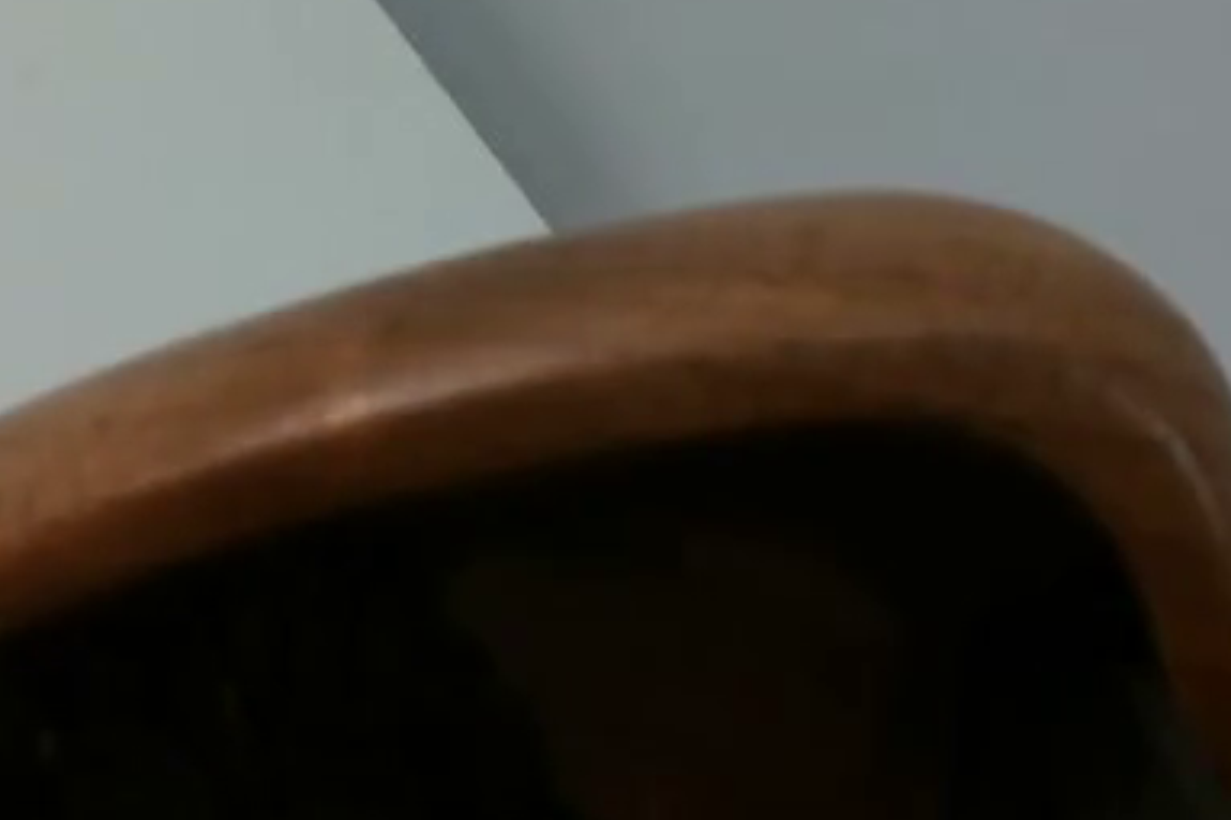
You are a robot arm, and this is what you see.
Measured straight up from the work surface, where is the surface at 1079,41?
166 mm
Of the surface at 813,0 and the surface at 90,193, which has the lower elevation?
the surface at 90,193
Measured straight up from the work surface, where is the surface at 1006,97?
140 mm
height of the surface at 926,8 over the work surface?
133 mm
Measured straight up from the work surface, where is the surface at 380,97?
0 mm
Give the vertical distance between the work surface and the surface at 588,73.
22 mm
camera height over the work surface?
376 mm
